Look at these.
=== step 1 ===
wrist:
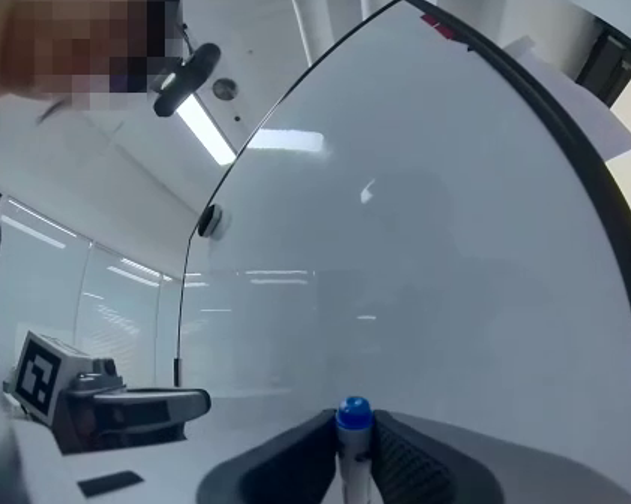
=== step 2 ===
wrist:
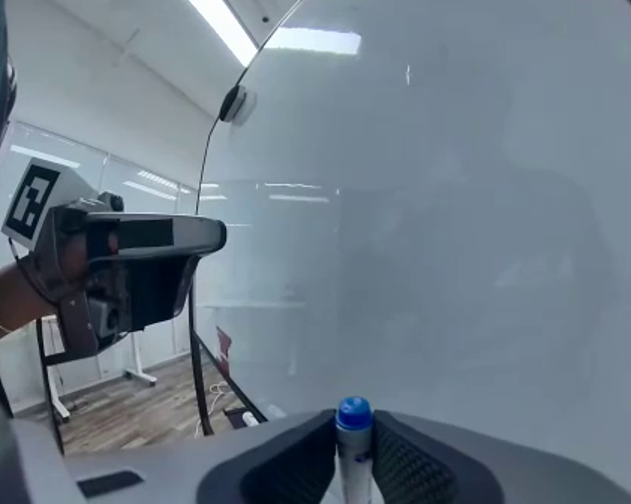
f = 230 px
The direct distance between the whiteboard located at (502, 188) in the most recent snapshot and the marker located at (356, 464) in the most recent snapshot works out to 16.1cm.
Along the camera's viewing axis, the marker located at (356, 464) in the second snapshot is 7.8cm out.
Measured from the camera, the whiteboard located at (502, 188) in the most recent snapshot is 9.4cm away.
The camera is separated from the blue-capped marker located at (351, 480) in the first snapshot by 7.7cm.
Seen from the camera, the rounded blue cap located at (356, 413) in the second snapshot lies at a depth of 8.2cm.
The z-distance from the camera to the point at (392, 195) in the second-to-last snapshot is 19.1cm.
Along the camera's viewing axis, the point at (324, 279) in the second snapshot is 20.5cm out.
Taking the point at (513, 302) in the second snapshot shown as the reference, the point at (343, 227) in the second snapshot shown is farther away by 10.8cm.
